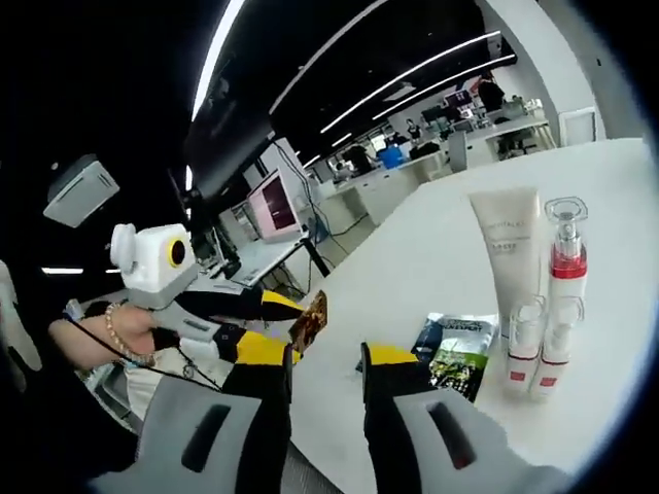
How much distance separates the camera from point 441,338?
250 millimetres

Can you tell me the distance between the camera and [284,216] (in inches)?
29.57

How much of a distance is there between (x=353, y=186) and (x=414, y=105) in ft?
12.174

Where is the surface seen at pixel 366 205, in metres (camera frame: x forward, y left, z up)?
(3.103, -0.577, 0.623)

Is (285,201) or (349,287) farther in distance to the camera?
(285,201)

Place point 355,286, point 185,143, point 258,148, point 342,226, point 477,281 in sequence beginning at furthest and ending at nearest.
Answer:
1. point 342,226
2. point 185,143
3. point 258,148
4. point 355,286
5. point 477,281

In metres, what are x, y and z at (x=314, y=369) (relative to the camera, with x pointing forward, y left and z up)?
(0.336, 0.020, -0.211)

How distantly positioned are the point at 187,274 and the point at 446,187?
3.107 ft

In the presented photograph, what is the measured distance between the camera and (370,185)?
9.419 ft

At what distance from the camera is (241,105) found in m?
0.521

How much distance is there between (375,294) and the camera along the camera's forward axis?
0.450 meters

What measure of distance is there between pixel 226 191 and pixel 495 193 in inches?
34.64

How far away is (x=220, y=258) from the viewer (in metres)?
1.350

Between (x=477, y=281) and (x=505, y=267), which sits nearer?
(x=505, y=267)

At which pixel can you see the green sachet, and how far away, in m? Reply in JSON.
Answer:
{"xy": [458, 355], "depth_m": 0.207}

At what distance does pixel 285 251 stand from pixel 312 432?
0.533 m

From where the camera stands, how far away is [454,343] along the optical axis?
0.746 ft

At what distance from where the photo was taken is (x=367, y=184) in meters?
2.897
